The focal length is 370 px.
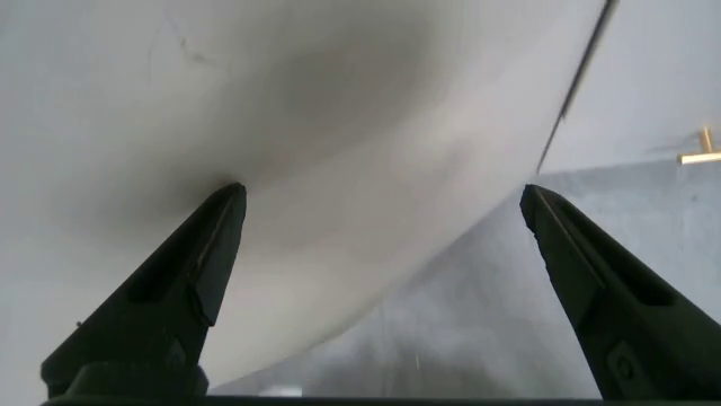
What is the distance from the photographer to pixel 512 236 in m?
0.640

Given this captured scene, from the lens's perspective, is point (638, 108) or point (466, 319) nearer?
point (638, 108)

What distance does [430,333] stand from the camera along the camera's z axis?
25.87 inches

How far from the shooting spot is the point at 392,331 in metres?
0.685

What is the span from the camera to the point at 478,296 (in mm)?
640

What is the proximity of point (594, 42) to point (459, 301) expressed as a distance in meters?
0.496

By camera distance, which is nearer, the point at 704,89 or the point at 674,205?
the point at 704,89

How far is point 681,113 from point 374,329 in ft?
1.819

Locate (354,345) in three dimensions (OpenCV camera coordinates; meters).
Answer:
(-0.009, 0.277, 0.708)

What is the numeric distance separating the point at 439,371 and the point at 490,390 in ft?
0.280

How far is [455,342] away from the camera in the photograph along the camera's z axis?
63.7 centimetres

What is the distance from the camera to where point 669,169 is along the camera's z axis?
58.1 cm

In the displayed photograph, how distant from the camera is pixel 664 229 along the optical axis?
566mm

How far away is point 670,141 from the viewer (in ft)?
1.438

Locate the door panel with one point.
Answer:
(337, 124)

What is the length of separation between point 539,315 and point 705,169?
0.341m

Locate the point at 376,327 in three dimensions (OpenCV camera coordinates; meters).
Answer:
(0.034, 0.239, 0.698)
